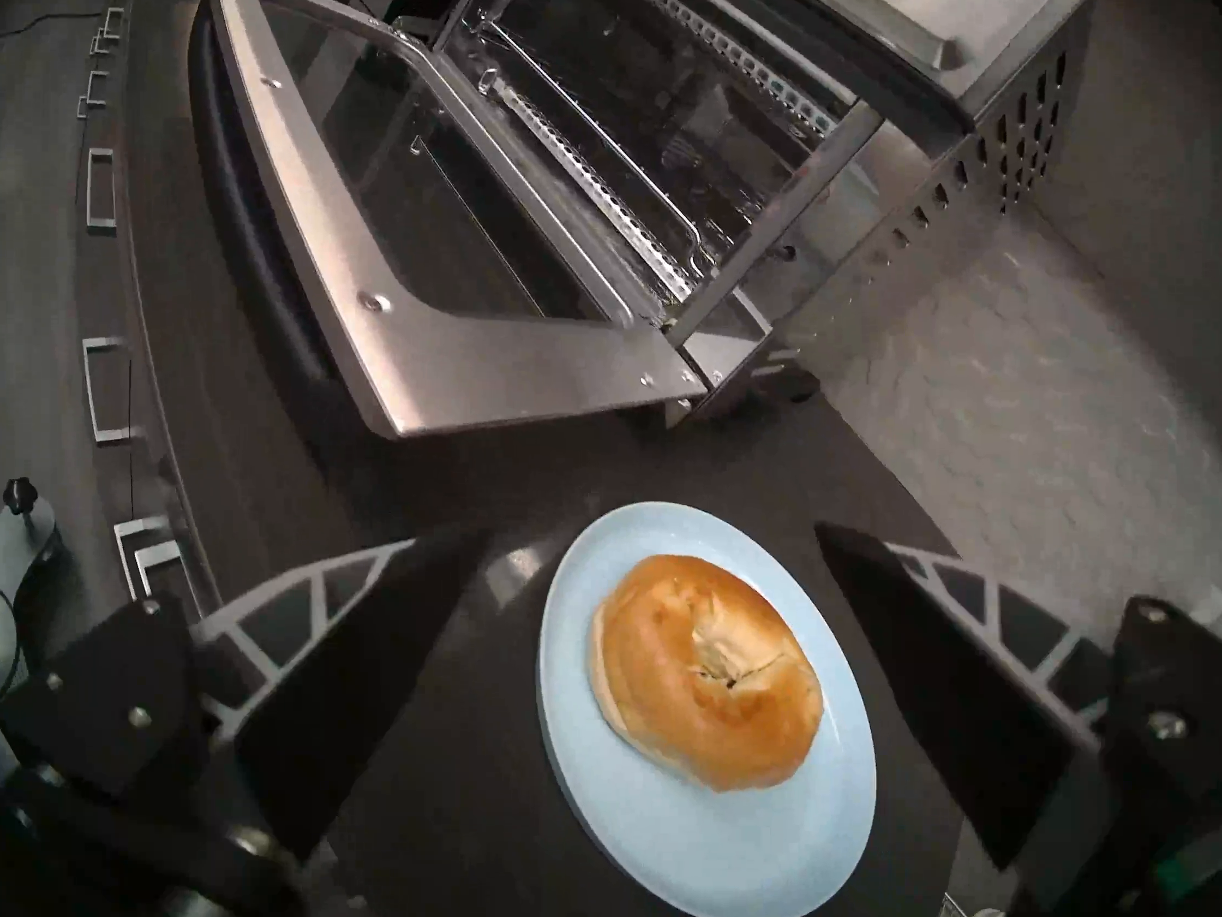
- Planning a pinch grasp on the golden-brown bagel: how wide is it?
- Approximately 9.9 cm.
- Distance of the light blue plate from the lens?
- Approximately 18.0 cm.
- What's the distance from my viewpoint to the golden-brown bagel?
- Approximately 18.5 cm.
